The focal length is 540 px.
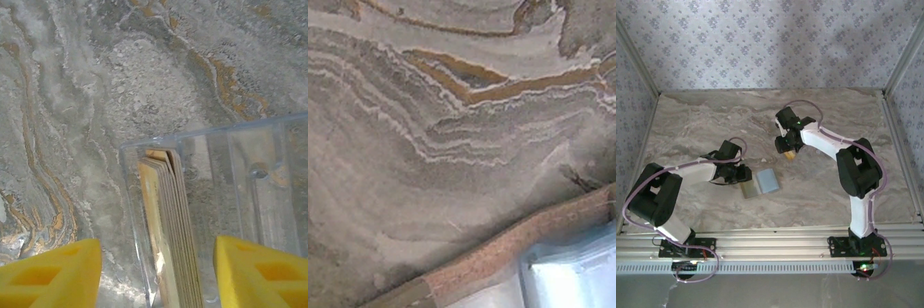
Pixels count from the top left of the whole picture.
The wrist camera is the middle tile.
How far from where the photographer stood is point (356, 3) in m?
0.09

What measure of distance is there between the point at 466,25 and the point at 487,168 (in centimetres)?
2.6

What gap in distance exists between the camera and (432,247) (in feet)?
0.33

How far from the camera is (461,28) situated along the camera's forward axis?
3.82 inches

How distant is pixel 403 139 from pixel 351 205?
14 mm

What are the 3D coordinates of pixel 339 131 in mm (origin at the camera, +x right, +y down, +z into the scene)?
(-20, -4, 86)

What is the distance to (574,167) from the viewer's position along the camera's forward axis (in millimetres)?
118

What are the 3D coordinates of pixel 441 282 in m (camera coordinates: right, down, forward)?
(-0.004, 0.024, 0.101)

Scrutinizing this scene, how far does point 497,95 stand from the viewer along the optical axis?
0.340 ft

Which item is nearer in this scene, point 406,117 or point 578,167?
point 406,117

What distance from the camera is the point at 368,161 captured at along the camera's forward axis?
89 millimetres

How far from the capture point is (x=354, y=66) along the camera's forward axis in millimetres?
86

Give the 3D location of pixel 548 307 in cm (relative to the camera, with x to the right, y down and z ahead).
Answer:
(1.6, 3.0, 10.6)

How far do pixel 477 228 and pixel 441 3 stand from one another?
0.137ft

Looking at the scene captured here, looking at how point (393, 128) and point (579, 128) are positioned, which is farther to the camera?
point (579, 128)

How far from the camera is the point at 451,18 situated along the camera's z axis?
0.10 metres

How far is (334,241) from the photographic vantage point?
87mm

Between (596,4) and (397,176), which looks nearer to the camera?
(397,176)

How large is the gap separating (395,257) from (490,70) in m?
0.04
